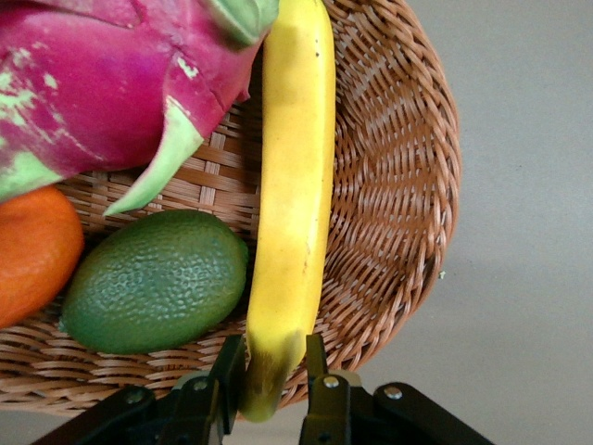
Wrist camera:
[INFO] depth to the spot at pixel (244, 58): 13.5 centimeters
[INFO] avocado position in the image: (152, 279)
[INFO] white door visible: no
[INFO] can see the banana: yes
[INFO] measured depth of the basket at (388, 185): 20.9 centimeters
